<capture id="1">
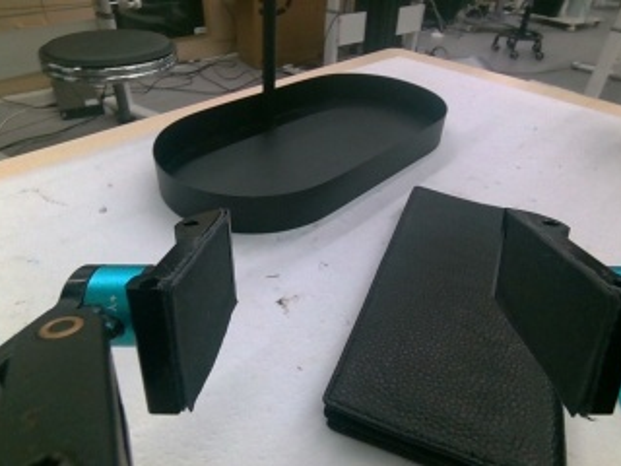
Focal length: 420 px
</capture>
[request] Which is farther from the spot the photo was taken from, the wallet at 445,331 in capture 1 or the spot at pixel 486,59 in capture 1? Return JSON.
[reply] {"estimate": "spot at pixel 486,59 in capture 1"}
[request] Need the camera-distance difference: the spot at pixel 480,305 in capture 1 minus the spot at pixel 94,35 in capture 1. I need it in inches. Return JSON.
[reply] {"estimate_in": -36.0}
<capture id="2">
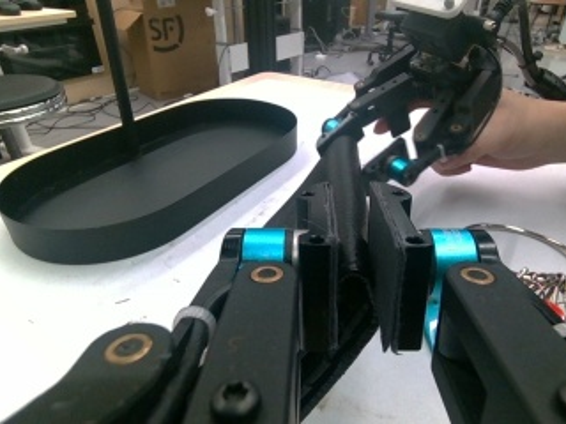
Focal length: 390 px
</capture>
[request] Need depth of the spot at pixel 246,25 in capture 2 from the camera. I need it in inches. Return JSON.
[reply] {"estimate_in": 55.1}
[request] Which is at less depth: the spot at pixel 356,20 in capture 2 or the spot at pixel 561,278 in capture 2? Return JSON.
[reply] {"estimate": "spot at pixel 561,278 in capture 2"}
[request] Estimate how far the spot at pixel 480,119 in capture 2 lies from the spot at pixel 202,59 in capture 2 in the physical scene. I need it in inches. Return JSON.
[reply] {"estimate_in": 104.0}
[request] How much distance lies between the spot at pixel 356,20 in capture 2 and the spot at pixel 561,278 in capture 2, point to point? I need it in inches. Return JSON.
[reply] {"estimate_in": 166.1}
